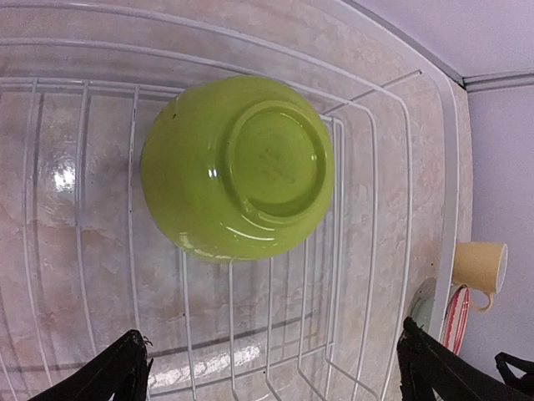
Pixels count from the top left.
**Taking the point where the gripper's fingers meet when closed as the origin, give the x, y, z location of the pale yellow mug in inches along the camera axes, x right, y down, z forward.**
(12.8, 1.7, 10.6)

